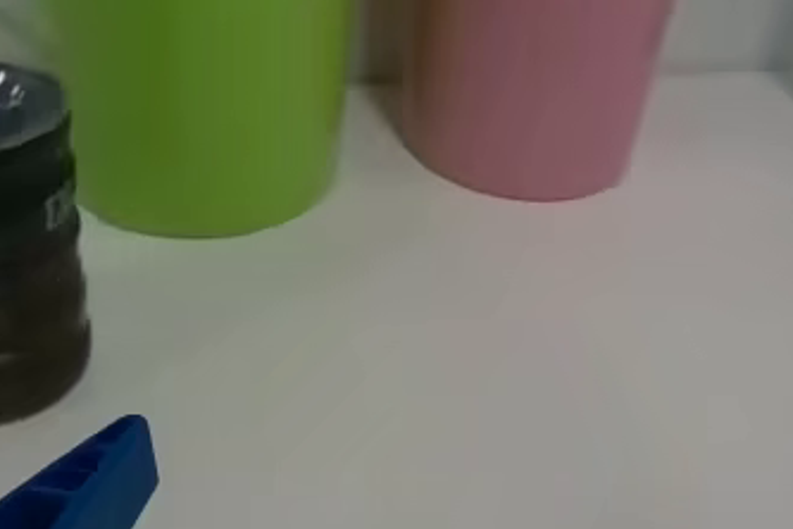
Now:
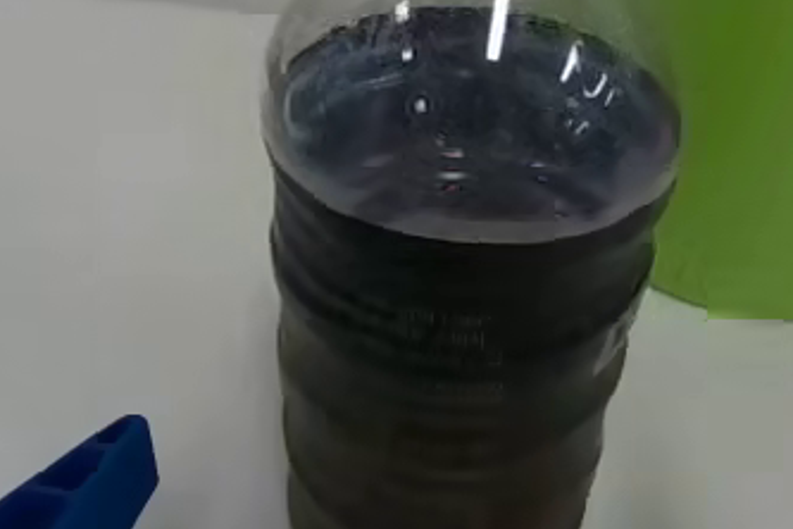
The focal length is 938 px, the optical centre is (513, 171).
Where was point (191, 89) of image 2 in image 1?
out of view
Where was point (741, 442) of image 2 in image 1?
[199, 305]
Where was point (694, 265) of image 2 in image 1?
[165, 216]
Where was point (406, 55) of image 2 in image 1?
out of view
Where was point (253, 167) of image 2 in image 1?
out of view
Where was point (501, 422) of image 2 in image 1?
out of view
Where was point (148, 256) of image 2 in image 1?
out of view
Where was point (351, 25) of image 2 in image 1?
out of view
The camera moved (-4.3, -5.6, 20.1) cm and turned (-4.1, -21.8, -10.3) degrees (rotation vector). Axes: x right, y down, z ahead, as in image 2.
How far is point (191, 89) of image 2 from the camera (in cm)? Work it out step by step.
Match in image 1: out of view, so can't triangulate
Depth by eye ≈ 36.4 cm
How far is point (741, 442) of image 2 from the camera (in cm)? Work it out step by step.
Match in image 1: (199, 305)
Lens distortion: small
Without the rotation = (199, 305) rotated by (4.1, 21.8, 10.3) degrees = (554, 208)
Disparity in y = 208 - 442 = -234 px
Pixels from centre = 208 - 171 = 37 px
Depth = (focal length · move down - pixels from centre · move ahead) / disparity = (938 · (-5.6) - 37 · 20.1) / (-234) = (-5252.8 - 743.7) / (-234) = -5996.5 / (-234) = 25.6 cm
